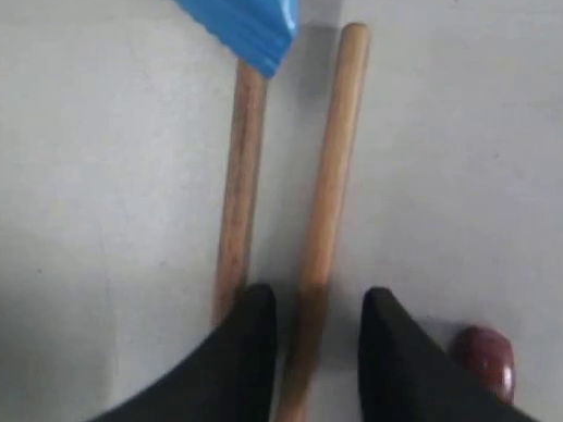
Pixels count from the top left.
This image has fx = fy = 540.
**Question:** What distance separates point (x=191, y=296) from the camera?
**Answer:** 13 cm.

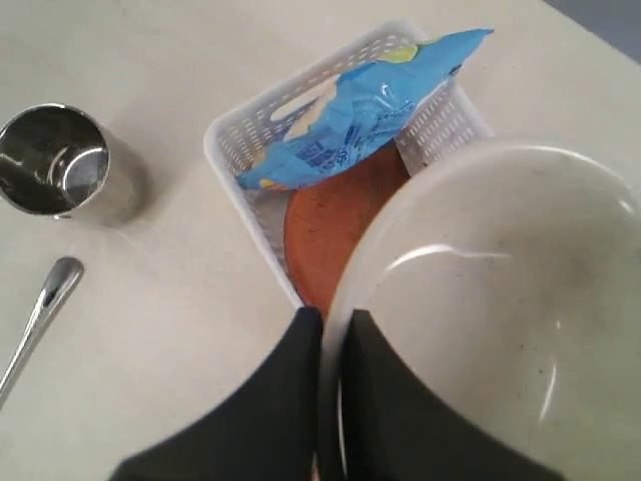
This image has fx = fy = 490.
**Question:** What distance separates point (x=246, y=313) from the camera?
**Answer:** 36 cm.

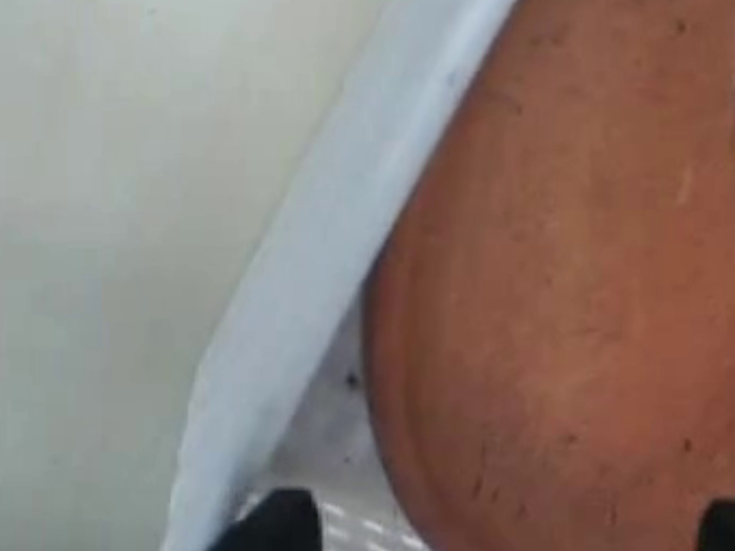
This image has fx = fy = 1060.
**Question:** What distance separates point (x=27, y=173) from the camera?
**Answer:** 18 cm.

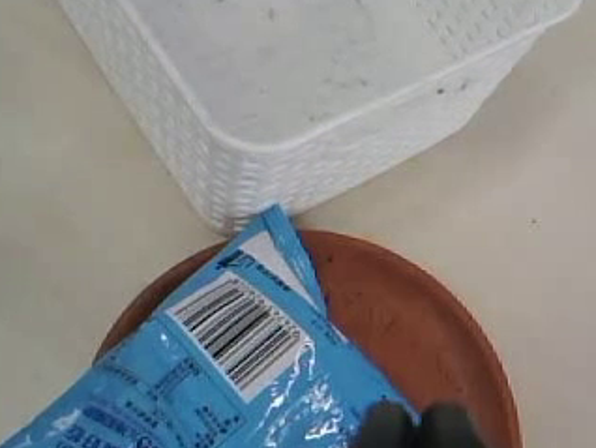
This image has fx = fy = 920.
**Question:** What distance separates point (x=563, y=338) from the camera?
**Answer:** 36 cm.

